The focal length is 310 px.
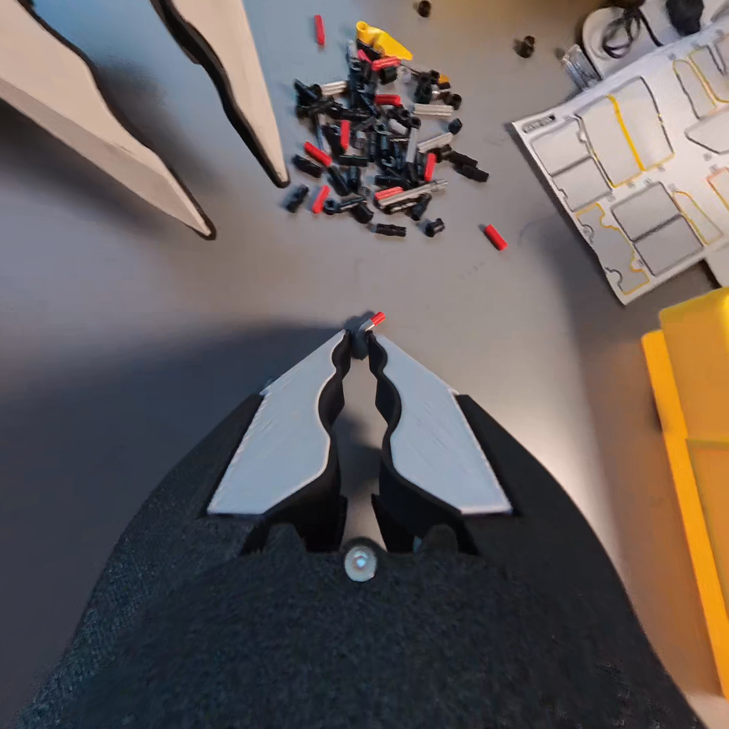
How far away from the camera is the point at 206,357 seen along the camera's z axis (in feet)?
0.474

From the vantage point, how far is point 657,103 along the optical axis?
19.6 centimetres

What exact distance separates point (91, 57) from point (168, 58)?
0.120ft

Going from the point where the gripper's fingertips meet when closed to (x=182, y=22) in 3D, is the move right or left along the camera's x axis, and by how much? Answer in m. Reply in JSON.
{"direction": "left", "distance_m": 0.051}

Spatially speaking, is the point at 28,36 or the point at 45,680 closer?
the point at 28,36

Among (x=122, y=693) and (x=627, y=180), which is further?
(x=627, y=180)

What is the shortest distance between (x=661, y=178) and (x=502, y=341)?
159 mm

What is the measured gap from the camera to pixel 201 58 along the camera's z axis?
0.319ft

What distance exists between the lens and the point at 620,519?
16.2 cm

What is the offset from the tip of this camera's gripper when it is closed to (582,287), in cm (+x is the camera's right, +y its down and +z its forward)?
(12.9, -3.1, 2.9)

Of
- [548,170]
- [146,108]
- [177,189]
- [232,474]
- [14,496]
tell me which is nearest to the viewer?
[232,474]

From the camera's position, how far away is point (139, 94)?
15.8 centimetres

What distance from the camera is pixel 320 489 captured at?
0.225 ft

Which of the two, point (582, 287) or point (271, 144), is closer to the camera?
point (271, 144)

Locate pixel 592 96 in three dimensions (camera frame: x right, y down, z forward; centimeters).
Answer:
(14.4, -16.9, 19.3)

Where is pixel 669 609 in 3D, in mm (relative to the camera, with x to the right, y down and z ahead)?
(158, 127, 158)

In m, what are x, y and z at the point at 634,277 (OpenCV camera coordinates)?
(0.164, -0.053, 0.186)

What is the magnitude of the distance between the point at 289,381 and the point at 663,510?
0.211 m

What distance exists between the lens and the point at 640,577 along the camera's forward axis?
0.159m

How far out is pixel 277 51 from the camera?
0.175 m

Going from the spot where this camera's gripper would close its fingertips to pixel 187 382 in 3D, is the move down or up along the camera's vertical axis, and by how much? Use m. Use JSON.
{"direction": "down", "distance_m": 0.023}

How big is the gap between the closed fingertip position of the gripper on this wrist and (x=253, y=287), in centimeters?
6.0

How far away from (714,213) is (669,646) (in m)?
0.254

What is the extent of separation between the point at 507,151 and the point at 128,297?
0.227 metres

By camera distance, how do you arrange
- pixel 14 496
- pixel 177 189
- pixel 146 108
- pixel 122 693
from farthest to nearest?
pixel 146 108 > pixel 14 496 > pixel 177 189 > pixel 122 693

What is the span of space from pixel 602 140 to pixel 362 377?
0.215m

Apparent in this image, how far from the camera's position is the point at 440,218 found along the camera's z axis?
0.547 feet
